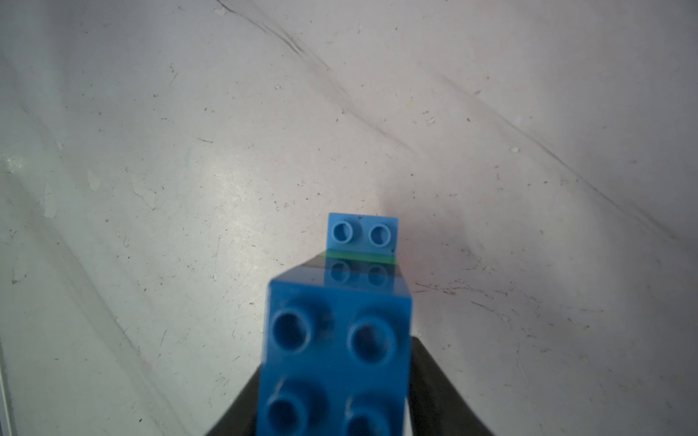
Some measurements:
| point 572,295 depth value | 6 inches |
| distance from camera to point 184,316 | 7 inches |
| nearest pick (point 180,121, point 288,328) | Point 288,328 |
